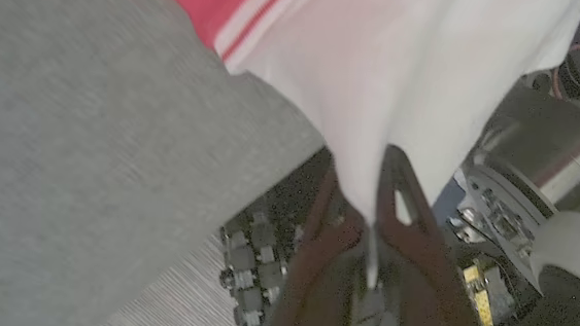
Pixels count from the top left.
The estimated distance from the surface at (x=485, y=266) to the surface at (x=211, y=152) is 42.0 cm.
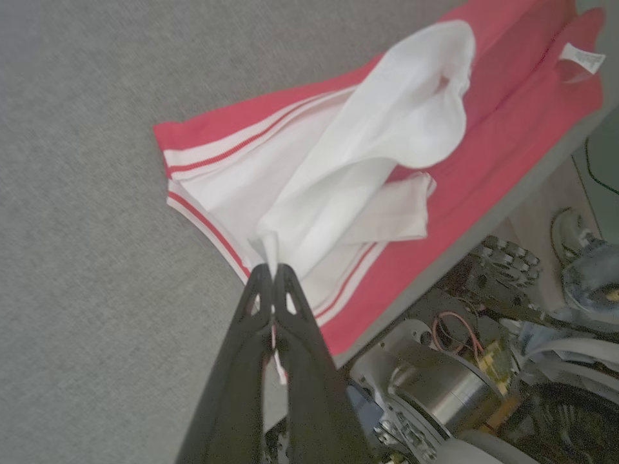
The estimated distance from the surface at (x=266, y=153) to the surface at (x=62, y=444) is 22.3 cm.
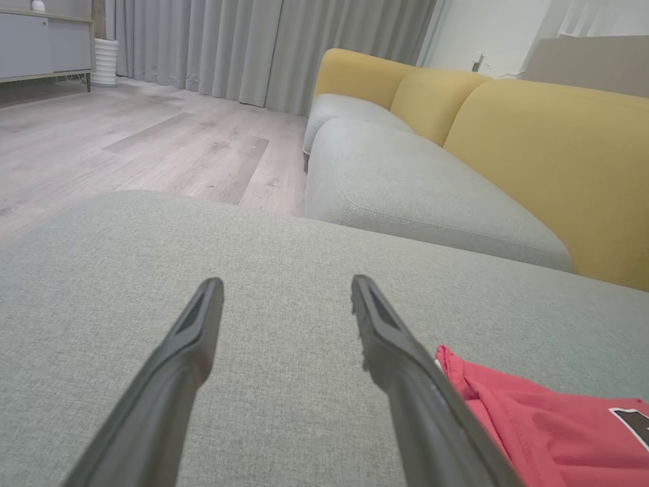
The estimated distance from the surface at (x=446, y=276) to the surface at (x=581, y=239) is 61.2 cm.
